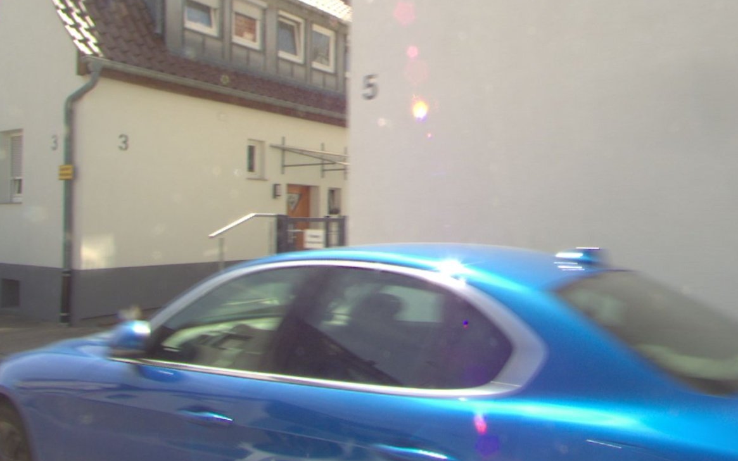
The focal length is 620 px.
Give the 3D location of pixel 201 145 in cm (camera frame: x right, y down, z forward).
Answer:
(-286, -142, 1121)

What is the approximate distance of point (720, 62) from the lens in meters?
4.45

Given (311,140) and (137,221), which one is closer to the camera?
(137,221)

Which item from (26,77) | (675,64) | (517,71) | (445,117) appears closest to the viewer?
(675,64)

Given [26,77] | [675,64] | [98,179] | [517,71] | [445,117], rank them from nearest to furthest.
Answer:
1. [675,64]
2. [517,71]
3. [445,117]
4. [98,179]
5. [26,77]

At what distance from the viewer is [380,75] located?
645 centimetres

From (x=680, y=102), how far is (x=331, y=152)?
977 cm

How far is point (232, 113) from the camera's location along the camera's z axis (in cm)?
1173

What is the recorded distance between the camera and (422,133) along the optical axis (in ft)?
20.2

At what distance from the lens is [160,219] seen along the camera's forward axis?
1064 centimetres

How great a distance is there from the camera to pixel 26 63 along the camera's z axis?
1074cm

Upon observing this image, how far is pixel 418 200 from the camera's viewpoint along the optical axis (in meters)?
6.16

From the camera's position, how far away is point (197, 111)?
11135 millimetres

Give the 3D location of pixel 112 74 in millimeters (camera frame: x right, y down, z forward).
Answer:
(-3758, -2229, 9707)

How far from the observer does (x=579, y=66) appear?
513cm

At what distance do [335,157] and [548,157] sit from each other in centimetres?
897

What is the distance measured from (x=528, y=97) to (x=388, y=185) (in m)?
1.72

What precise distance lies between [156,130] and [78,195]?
1.57m

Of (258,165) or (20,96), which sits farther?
(258,165)

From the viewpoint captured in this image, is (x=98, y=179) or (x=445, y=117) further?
(x=98, y=179)

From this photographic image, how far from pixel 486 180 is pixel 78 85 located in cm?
693

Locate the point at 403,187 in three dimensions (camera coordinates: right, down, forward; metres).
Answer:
(0.36, -0.42, 6.29)

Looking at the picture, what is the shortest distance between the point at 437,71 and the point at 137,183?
6.09 metres
